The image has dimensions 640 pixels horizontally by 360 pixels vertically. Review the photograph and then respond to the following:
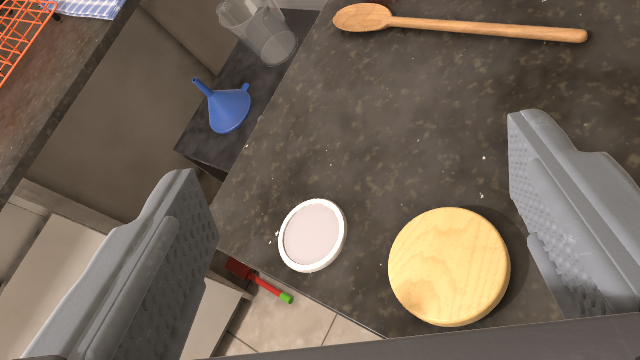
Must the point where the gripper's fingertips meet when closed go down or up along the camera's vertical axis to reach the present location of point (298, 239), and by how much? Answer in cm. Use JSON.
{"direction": "down", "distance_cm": 6.2}

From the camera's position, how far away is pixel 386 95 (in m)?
0.54

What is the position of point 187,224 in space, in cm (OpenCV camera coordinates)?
(-3.9, 1.3, 14.2)

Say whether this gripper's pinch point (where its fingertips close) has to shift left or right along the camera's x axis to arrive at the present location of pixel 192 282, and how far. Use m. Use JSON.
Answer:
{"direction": "left", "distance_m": 0.046}

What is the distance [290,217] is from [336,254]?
2.92 inches

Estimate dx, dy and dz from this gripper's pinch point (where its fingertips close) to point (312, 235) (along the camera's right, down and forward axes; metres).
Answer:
(-0.017, 0.058, 0.353)

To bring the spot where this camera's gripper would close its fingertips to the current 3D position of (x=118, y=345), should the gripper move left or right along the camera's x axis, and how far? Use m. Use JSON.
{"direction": "left", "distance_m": 0.050}

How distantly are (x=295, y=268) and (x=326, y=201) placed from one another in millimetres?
77

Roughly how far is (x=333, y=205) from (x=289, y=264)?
7.6cm

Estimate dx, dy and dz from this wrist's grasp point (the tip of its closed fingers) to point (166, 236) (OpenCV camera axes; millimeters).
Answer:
(-49, 14, -29)

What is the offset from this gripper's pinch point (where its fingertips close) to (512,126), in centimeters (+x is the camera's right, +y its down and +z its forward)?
(4.4, -1.5, -1.8)

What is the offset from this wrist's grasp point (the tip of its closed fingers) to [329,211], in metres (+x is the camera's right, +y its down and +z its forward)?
(0.000, 0.033, 0.356)

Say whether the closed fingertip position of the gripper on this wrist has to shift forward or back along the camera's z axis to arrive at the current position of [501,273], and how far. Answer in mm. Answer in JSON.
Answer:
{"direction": "forward", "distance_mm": 225}

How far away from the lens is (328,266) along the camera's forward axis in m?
0.48

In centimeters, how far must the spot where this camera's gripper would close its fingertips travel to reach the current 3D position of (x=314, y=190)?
38.2

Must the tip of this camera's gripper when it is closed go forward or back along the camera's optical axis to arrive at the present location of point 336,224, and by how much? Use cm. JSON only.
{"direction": "forward", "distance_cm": 34.5}

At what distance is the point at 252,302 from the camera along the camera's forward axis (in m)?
1.61

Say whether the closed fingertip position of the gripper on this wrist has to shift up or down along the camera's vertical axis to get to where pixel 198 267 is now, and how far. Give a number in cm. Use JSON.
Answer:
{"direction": "down", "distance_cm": 2.6}

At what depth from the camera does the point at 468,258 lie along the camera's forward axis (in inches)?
15.58

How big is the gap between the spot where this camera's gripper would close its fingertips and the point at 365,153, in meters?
0.37
